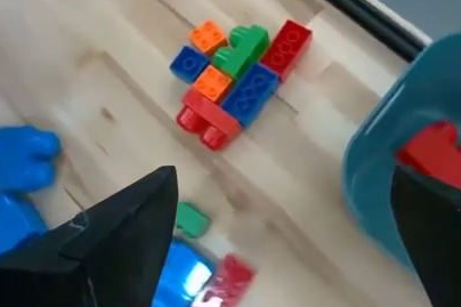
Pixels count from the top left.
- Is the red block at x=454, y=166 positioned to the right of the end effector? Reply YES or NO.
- YES.
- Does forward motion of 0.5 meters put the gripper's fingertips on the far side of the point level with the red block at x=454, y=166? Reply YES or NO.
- YES.
